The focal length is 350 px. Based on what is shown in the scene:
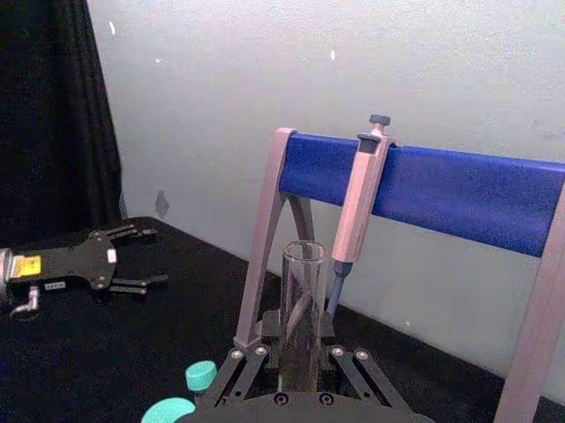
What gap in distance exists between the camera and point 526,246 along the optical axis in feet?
0.82

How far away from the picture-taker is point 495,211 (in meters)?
0.26

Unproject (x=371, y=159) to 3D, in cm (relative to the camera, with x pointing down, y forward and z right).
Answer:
(-4.6, 30.1, 7.9)

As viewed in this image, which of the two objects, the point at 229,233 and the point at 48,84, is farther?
the point at 48,84

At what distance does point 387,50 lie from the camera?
0.41 metres

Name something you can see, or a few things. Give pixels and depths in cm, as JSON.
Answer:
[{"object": "tube", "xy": [302, 308], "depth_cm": 12.8}]

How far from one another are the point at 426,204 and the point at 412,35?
0.21 metres

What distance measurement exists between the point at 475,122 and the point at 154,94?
0.64 meters

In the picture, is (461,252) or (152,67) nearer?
(461,252)

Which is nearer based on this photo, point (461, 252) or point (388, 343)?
point (461, 252)

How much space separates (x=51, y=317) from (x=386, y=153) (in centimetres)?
50.3

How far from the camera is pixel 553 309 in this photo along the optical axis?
236 mm

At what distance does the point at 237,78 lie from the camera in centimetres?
57.8

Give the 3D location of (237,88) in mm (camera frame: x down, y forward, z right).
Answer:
(-208, 584, -71)

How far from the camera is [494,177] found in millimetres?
263

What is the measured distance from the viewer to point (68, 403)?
35.8 cm

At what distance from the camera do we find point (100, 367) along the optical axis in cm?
40.5

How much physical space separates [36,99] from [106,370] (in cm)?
73.9
